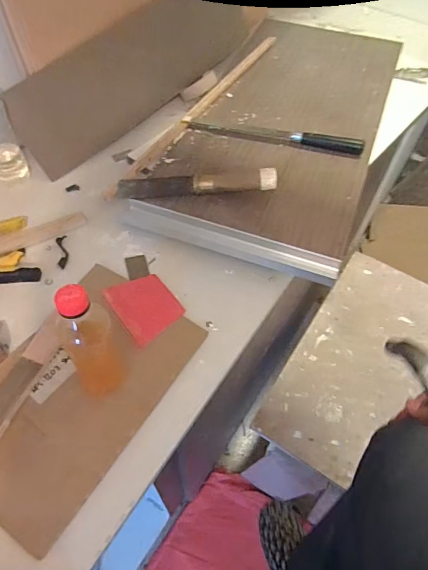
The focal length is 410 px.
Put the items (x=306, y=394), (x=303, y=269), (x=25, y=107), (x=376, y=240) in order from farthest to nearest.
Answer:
(x=376, y=240) → (x=306, y=394) → (x=25, y=107) → (x=303, y=269)

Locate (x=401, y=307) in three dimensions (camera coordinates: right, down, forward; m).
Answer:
(0.493, 0.058, 1.085)

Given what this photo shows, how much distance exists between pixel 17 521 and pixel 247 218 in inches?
19.09

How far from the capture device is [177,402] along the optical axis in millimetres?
514

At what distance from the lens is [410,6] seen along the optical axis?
43.78 inches

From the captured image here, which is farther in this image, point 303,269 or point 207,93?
point 207,93

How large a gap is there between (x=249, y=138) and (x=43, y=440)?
590 mm

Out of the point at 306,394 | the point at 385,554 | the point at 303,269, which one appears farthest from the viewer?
the point at 306,394

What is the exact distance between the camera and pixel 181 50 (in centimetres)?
82.2

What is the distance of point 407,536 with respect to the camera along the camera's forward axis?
43.2cm

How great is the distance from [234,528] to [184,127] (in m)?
1.092

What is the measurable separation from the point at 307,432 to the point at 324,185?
1.674 ft

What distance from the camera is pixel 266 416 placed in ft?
2.937

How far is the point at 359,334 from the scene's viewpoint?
3.384 feet

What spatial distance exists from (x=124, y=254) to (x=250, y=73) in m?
0.498

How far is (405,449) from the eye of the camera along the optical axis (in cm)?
47.0

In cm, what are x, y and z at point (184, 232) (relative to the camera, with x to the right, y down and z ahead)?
(-4.8, -8.5, 65.8)

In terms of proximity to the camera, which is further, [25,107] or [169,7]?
[169,7]

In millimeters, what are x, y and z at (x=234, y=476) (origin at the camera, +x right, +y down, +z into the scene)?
(64, 584, 1255)

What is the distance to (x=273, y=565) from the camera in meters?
0.758

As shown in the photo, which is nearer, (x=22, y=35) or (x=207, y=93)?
(x=22, y=35)

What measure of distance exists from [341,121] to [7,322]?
0.676 meters

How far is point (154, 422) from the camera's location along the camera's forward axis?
1.635 ft
